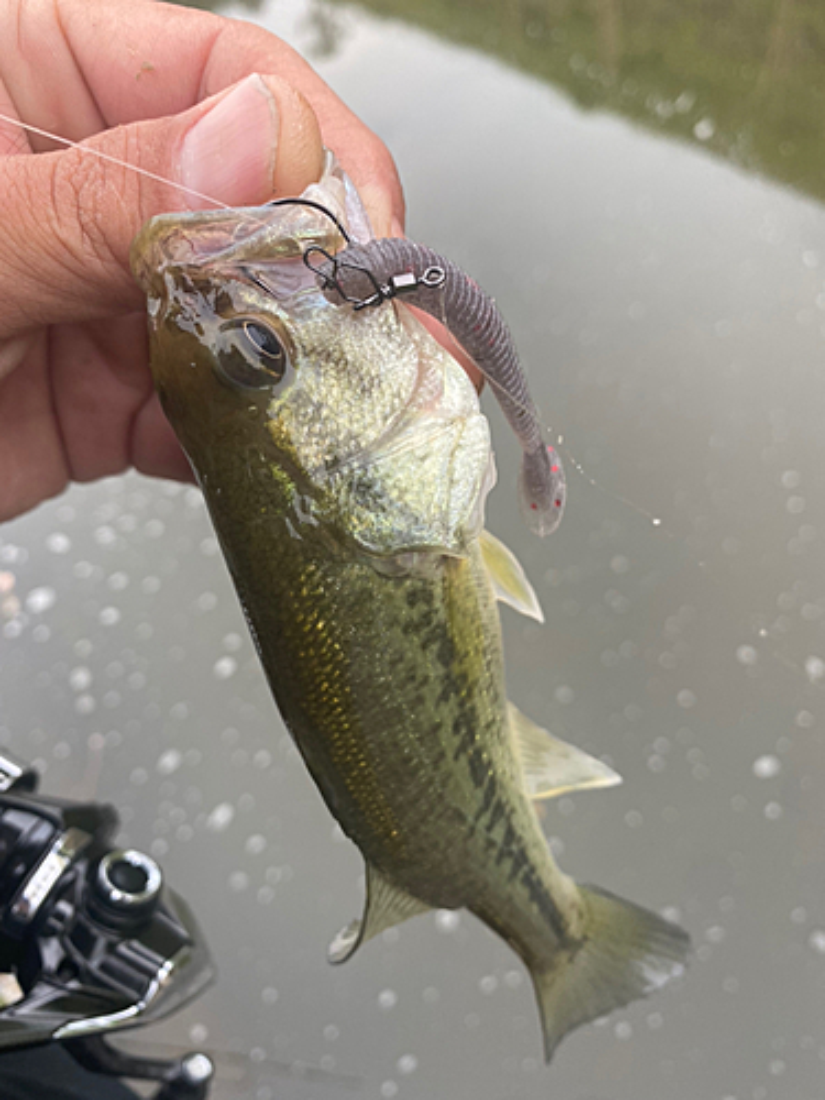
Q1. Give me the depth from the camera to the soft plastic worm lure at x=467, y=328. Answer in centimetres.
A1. 16.6

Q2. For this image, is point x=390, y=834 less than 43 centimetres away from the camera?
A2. yes

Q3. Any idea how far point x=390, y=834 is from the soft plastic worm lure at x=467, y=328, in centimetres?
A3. 9.0

